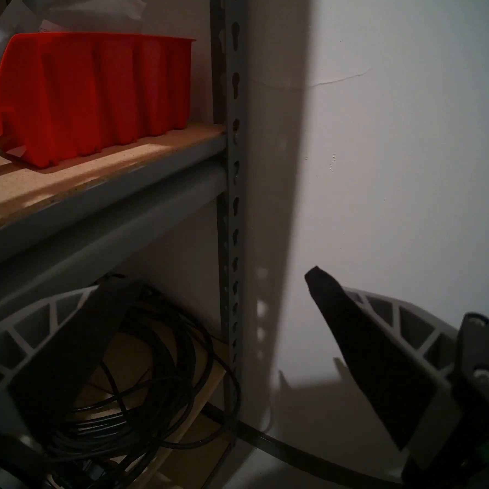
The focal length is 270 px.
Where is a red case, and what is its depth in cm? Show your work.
Position in the image: (74, 93)
Endpoints: (81, 32), (81, 155)
Apparent size = 155 - 32 = 123 px
Physical size ~ 7.6 cm
Depth = focal length * physical size / apparent size = 270 * 7.6 / 123 = 16.7 cm
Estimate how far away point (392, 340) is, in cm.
6.0
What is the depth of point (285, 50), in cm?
21.8
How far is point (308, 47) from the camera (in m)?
0.21
